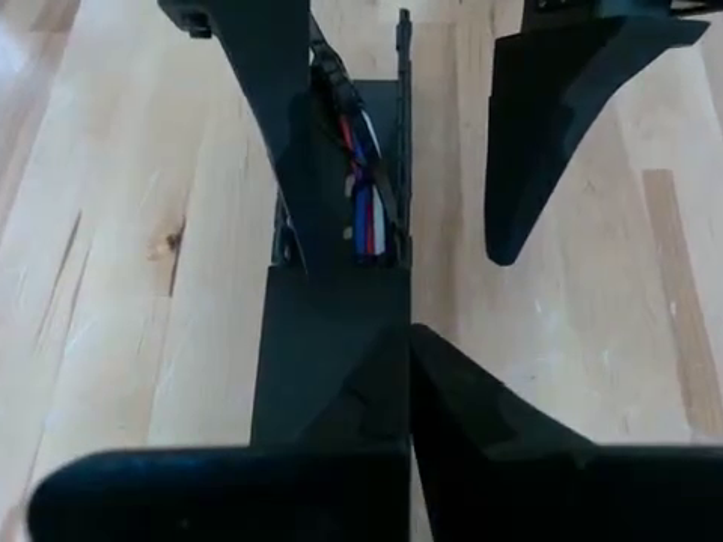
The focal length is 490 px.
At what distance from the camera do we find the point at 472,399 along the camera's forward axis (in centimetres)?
7.1

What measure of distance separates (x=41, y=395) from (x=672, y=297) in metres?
0.273

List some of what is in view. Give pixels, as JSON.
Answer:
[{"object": "cables", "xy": [362, 188]}]

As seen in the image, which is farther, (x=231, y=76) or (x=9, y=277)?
(x=231, y=76)

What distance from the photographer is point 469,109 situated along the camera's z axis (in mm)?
253

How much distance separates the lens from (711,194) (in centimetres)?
23.2

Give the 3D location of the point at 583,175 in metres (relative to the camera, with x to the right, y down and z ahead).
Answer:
(0.108, -0.047, 0.238)

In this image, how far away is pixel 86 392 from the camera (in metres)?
0.203

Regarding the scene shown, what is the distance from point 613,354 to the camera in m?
0.205

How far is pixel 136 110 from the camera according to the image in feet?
0.847

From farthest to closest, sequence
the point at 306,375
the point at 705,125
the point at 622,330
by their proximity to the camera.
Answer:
1. the point at 705,125
2. the point at 622,330
3. the point at 306,375

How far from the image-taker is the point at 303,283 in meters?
0.165

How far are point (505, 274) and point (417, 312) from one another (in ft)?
0.143

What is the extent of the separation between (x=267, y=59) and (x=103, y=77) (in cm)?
20.3

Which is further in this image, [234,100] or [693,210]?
[234,100]

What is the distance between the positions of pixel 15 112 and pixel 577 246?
294mm

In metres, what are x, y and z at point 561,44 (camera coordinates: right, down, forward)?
(0.057, -0.065, 0.139)

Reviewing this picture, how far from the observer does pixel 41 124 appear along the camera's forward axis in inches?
10.07
